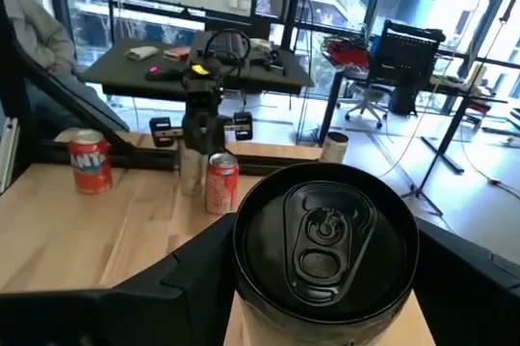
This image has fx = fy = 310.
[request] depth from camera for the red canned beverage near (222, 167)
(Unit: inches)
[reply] 24.1 inches
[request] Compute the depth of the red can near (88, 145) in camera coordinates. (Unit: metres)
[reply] 0.587 metres
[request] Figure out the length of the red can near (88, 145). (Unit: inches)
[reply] 5.1 inches
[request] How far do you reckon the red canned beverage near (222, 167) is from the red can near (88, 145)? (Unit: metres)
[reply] 0.256 metres
